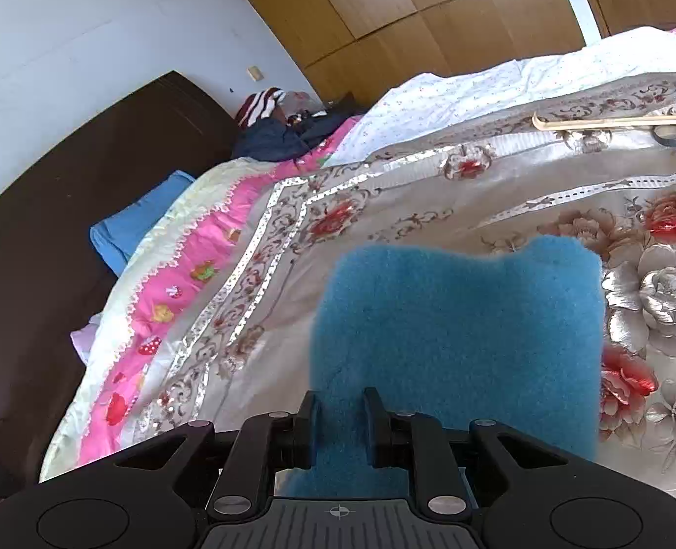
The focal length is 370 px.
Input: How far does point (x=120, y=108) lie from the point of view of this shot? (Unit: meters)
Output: about 1.023 m
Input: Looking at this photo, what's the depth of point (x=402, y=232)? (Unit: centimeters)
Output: about 52.6 cm
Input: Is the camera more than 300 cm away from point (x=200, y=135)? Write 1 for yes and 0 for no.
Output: 0
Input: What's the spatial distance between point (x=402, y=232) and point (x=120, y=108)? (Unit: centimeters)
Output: about 111.6 cm
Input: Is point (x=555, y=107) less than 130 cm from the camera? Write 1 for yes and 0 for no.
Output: 1
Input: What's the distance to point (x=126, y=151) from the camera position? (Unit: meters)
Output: about 0.986 m
